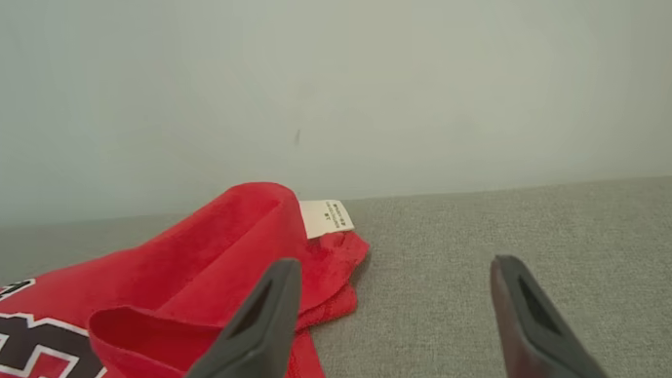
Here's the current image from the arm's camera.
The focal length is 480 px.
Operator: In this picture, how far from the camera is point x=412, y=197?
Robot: 14.2 inches.
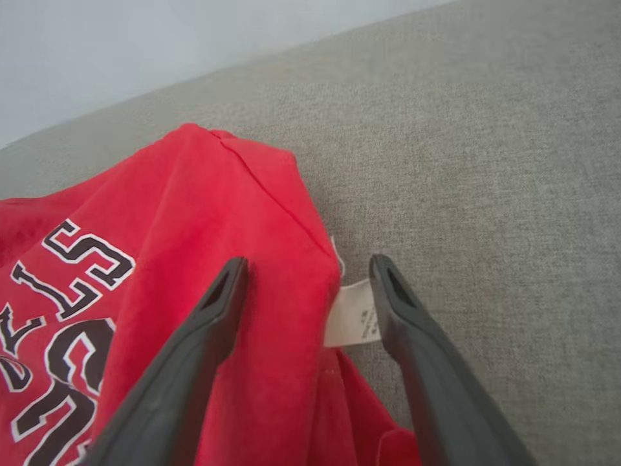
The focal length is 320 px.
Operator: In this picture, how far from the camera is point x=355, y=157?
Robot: 6.8 inches.
